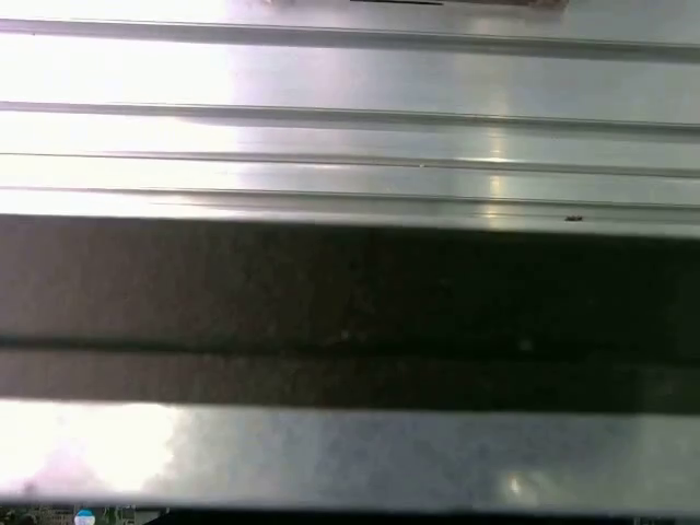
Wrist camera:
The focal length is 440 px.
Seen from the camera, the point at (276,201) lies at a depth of 206 mm.
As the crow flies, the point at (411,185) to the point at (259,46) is 98 mm.
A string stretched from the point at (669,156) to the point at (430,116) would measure 120 mm.
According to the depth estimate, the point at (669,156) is 210 mm from the camera.
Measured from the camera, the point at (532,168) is 210 mm away.
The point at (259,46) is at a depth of 205 mm.
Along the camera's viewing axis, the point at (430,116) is 206 mm out.
